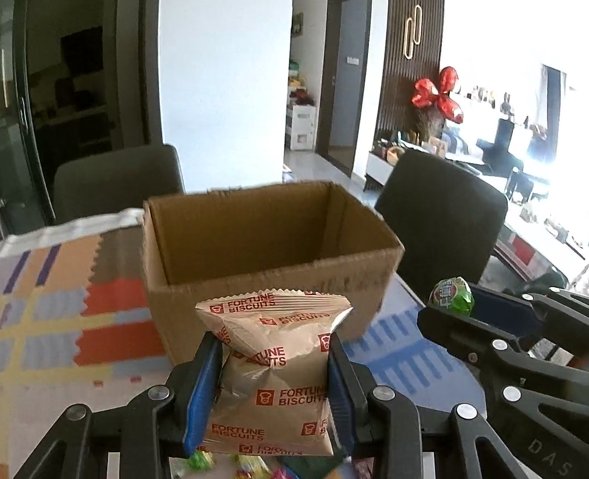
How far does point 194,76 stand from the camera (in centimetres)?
108.4

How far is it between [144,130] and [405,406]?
147.4 cm

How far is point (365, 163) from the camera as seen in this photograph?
2.619m

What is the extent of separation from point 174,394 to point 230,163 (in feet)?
4.630

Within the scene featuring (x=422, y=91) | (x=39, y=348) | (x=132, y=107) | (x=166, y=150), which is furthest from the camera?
(x=422, y=91)

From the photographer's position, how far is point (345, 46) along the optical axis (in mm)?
2899

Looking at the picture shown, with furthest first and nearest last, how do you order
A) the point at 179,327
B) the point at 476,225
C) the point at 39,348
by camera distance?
the point at 476,225
the point at 39,348
the point at 179,327

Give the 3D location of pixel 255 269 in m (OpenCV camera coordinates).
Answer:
(-0.055, 0.042, 0.399)

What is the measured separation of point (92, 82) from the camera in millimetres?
2327

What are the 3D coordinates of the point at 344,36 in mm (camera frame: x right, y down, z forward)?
(653, -2487, 2835)

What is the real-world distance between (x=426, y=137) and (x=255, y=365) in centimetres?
286.8

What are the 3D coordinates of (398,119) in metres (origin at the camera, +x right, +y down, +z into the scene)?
(0.973, -1.123, 2.391)

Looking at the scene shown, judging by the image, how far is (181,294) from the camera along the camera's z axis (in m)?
0.192

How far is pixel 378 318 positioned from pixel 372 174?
2.305 meters

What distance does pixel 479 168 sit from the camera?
2856mm

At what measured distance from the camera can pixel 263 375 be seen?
3.71 inches

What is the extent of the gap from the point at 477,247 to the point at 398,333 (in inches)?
16.62

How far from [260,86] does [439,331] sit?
1365mm

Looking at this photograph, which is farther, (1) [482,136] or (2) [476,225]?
(1) [482,136]

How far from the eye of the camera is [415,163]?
76.6cm

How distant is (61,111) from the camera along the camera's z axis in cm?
231.1

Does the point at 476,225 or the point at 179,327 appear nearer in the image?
the point at 179,327

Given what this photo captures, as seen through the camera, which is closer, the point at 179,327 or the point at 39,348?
the point at 179,327
